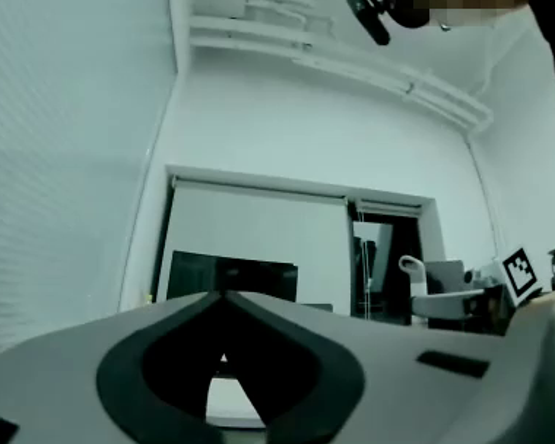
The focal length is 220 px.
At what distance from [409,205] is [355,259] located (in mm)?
766

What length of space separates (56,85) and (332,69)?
1.93 meters

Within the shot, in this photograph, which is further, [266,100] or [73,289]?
[266,100]

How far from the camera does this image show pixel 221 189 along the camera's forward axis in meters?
1.45

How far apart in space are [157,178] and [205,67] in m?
1.18

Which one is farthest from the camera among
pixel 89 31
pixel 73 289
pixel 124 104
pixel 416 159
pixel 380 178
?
pixel 416 159

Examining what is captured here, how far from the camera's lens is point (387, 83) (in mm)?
1758

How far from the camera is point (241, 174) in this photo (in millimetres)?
1383

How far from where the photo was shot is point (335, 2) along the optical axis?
4.914ft

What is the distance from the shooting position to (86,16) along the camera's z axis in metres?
0.26

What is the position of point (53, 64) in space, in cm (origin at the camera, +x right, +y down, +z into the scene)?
(-45.0, -32.2, 23.0)

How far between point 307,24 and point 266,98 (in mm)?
819

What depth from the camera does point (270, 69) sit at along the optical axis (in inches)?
68.10

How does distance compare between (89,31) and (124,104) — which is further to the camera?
(124,104)

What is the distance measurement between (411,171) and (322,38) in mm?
1313

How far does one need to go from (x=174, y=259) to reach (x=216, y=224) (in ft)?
1.51

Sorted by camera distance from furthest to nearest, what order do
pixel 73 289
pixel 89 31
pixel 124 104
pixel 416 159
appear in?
pixel 416 159
pixel 124 104
pixel 73 289
pixel 89 31

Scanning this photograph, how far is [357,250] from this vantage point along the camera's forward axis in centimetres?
171.1

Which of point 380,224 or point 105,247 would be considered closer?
point 105,247

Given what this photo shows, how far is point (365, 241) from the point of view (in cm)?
177.1

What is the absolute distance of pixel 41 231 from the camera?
0.32 metres

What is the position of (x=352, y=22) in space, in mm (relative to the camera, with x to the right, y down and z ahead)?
(855, -1876, 1660)

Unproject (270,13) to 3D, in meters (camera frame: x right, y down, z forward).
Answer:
(0.046, -1.713, 1.377)
